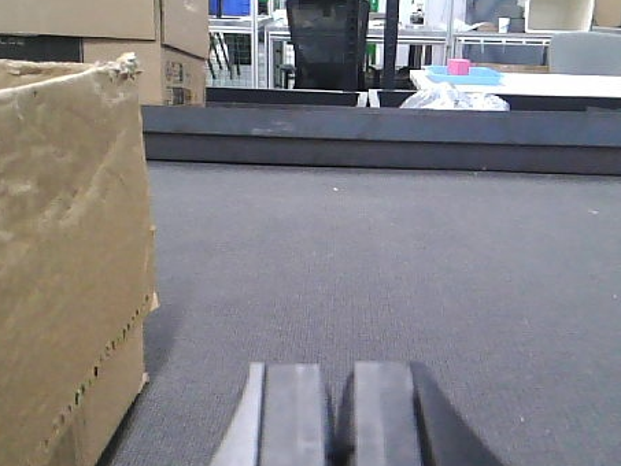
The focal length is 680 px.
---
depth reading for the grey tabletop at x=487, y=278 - 596 millimetres.
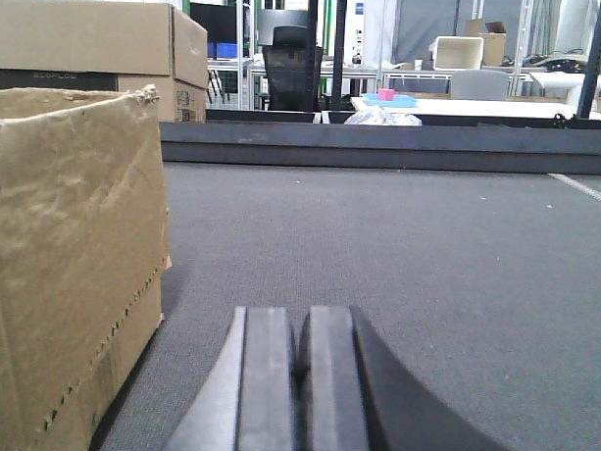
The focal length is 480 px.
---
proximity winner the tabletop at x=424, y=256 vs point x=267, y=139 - The tabletop at x=424, y=256.
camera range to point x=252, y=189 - 825 millimetres.
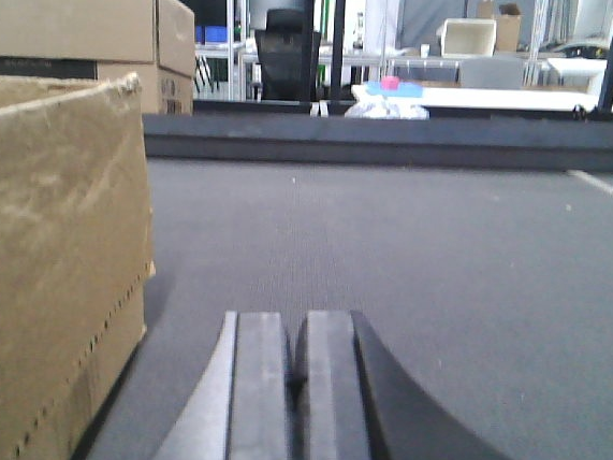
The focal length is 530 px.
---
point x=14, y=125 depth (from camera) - 204 millimetres.
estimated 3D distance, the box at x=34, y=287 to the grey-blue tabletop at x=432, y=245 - 475 millimetres.
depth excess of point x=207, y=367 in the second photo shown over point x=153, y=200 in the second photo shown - 122 millimetres.
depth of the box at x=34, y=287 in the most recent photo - 221 millimetres.
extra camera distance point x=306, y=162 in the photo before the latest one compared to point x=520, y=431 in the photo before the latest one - 681 millimetres.
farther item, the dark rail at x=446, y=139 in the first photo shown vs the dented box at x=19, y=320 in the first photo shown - The dark rail.
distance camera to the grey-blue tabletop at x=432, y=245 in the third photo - 620 millimetres.
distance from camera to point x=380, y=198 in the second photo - 778 millimetres.
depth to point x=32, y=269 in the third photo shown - 203 millimetres.
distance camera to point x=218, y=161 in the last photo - 998 millimetres.
